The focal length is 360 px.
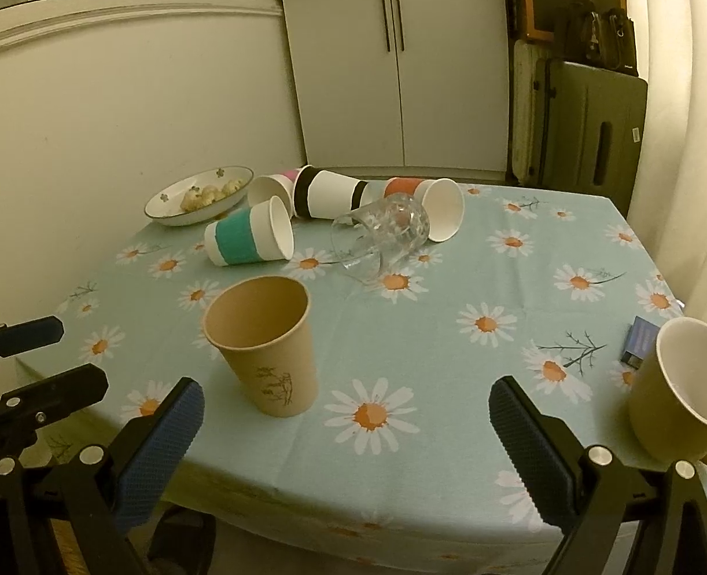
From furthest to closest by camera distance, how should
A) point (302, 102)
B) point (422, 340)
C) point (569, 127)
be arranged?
1. point (302, 102)
2. point (569, 127)
3. point (422, 340)

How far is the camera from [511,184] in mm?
1489

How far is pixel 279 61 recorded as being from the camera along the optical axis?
139.3 cm

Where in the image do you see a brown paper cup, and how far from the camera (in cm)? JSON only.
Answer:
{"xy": [265, 354], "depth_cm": 19.4}

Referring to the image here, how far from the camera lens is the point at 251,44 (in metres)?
1.170

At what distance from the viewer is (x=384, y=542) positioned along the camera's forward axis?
0.659 ft

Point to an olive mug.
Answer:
(687,392)

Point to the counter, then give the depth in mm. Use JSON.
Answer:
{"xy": [464, 456], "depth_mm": 207}

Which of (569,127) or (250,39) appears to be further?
(250,39)

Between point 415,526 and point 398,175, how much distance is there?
1.682 m

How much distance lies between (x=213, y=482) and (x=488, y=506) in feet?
0.635

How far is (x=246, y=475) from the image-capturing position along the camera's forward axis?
0.686 ft

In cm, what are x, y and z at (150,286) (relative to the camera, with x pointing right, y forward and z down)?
(-25.9, 40.3, -0.1)

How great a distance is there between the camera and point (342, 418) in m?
0.242

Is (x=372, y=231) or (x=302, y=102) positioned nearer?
(x=372, y=231)

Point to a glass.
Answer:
(383, 235)

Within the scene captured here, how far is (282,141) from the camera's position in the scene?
1.565m

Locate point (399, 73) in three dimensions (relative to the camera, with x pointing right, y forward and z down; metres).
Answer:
(0.212, 1.379, -0.955)

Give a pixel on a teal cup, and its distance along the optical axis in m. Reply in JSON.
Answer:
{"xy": [250, 234], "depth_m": 0.374}

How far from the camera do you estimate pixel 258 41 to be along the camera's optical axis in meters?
1.205

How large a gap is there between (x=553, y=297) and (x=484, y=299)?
0.244 ft

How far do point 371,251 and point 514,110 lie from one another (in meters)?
1.383
